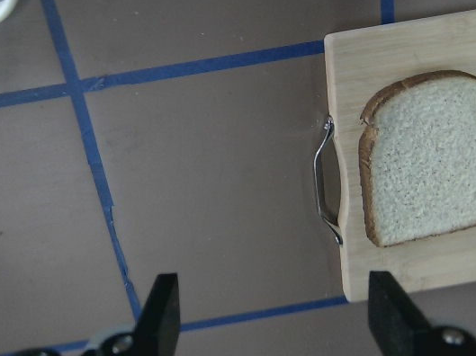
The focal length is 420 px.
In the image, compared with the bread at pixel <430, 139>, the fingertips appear lower.
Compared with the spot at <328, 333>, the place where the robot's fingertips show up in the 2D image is higher.
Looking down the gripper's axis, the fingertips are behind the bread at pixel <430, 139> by 6.7 inches.
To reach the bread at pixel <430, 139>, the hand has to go right.
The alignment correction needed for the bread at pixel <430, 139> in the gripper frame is 5.3 inches right and 1.7 inches up.
